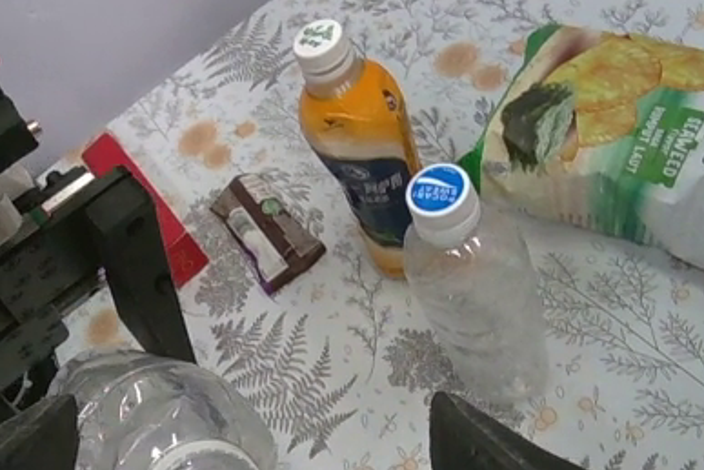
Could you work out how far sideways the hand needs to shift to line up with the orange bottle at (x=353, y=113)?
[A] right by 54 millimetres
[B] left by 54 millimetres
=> A
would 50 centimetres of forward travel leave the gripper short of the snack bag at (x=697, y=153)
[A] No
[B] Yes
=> A
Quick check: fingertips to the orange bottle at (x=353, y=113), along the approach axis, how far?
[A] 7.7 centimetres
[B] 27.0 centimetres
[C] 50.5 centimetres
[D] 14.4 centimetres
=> B
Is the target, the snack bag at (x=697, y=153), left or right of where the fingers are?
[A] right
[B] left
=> A
